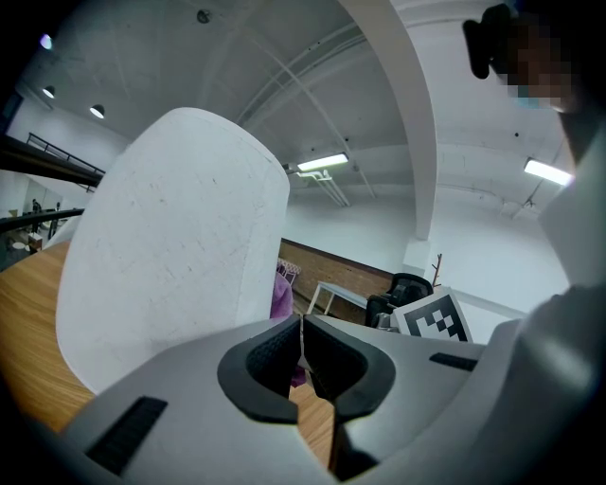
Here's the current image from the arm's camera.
farther of point column 302, row 253 and point column 296, row 129: Point column 302, row 253.
estimated depth of point column 333, row 272: 11.6 feet.
distance point column 296, row 129 to point column 371, row 219: 8.8 feet.
point column 336, row 282 range from camera: 11.2 feet.
distance camera to point column 282, row 151: 11.6 feet.
point column 371, row 219 depth estimate: 10.6 feet.
